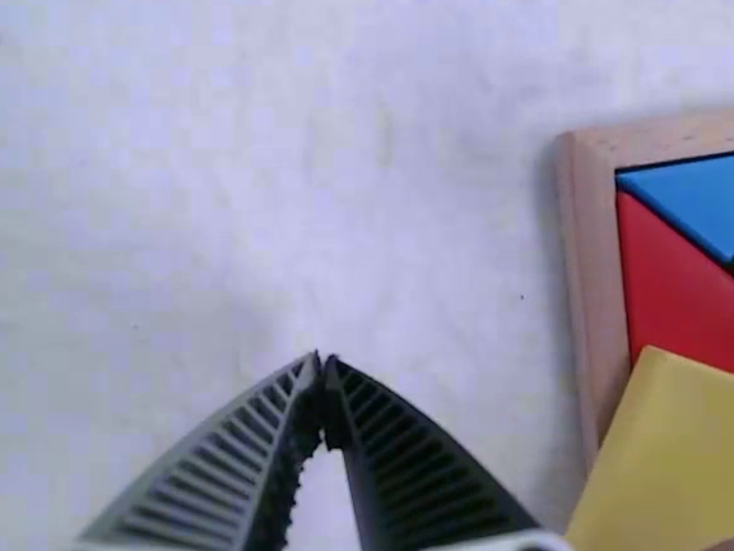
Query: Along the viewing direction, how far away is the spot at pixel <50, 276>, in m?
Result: 0.126m
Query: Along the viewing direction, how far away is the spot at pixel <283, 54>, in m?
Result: 0.117m
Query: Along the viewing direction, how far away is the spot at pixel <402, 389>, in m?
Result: 0.138m
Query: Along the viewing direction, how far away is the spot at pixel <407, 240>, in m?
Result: 0.129m
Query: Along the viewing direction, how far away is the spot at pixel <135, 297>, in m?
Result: 0.128m
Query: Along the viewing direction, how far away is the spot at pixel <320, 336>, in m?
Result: 0.133m
